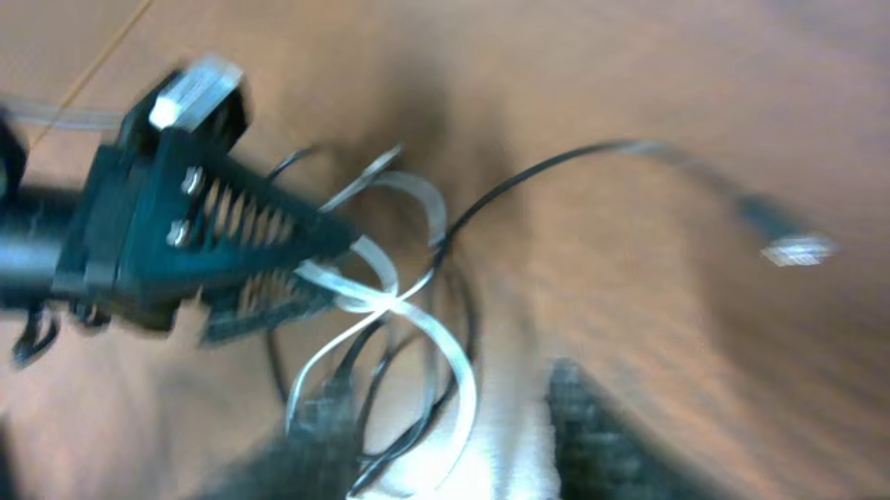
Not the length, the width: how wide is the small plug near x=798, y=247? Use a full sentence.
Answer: The estimated width of the small plug near x=798, y=247 is 2.5 cm.
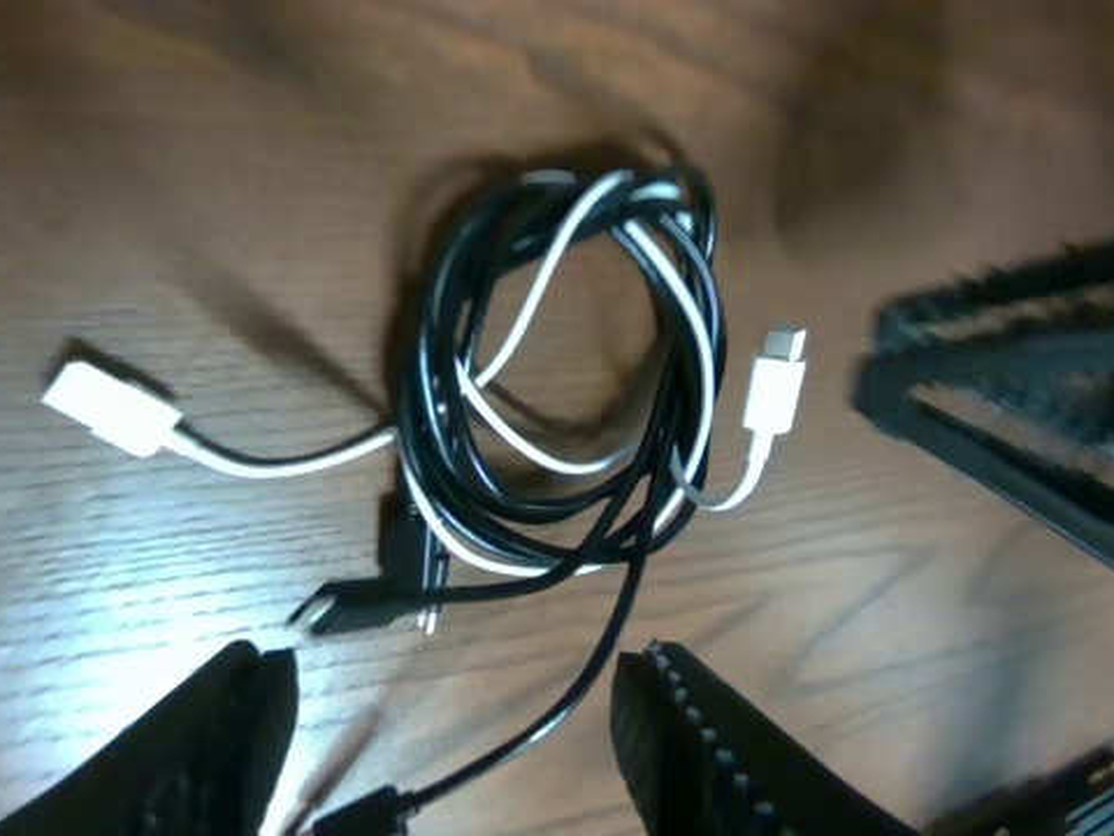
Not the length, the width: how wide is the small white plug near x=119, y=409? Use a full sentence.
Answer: The estimated width of the small white plug near x=119, y=409 is 1.4 cm.
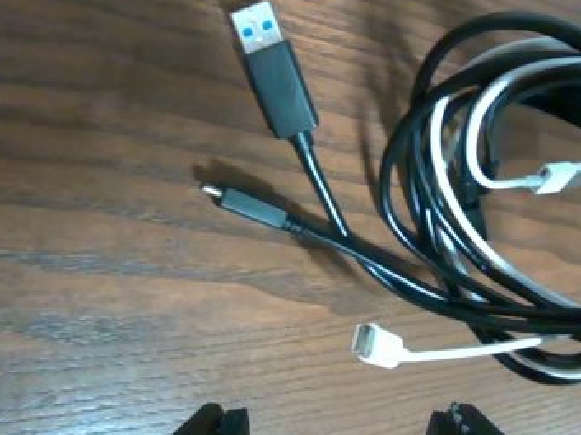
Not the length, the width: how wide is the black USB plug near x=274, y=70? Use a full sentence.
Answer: The estimated width of the black USB plug near x=274, y=70 is 1.5 cm.
